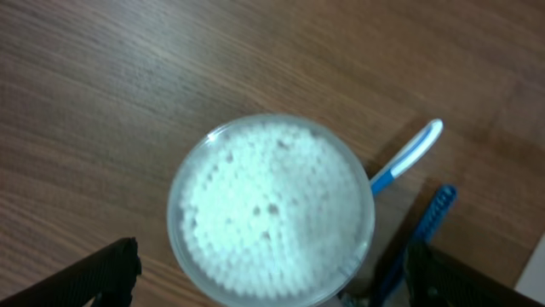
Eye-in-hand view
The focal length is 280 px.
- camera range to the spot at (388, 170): 182 mm
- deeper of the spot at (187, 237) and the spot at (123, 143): the spot at (123, 143)
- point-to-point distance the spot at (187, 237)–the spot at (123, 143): 105 mm
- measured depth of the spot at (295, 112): 185 mm
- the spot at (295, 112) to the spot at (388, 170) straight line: 73 mm
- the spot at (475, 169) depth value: 197 mm
